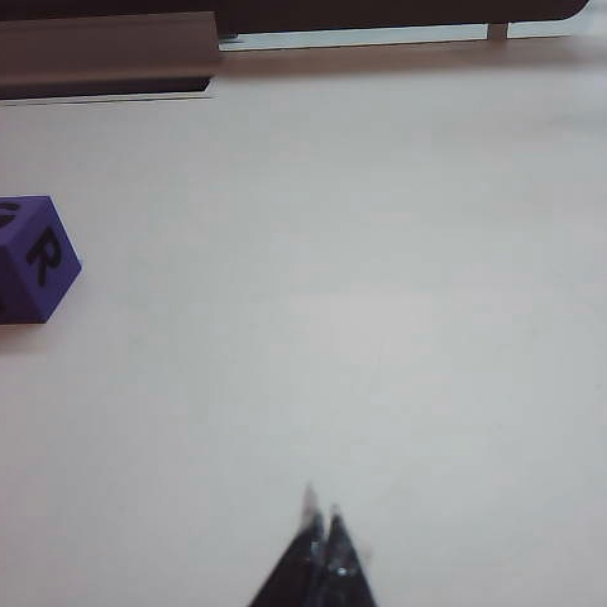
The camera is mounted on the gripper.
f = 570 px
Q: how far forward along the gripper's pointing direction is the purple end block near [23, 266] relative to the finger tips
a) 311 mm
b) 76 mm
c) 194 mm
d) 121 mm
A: c)
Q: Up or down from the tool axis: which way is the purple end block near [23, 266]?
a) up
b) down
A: b)
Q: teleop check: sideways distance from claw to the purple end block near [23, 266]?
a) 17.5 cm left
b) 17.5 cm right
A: a)
